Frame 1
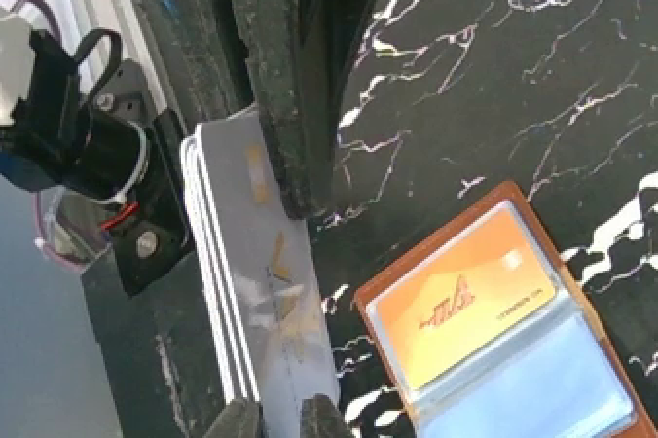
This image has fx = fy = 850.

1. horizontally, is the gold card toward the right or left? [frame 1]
Right.
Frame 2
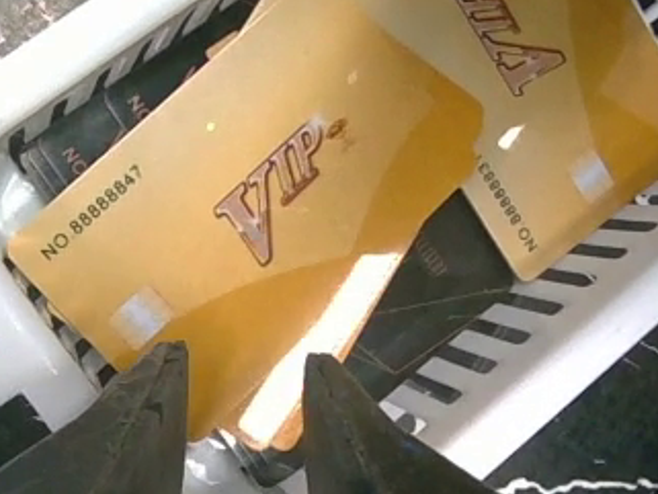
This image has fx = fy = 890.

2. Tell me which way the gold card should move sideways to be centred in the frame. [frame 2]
Right.
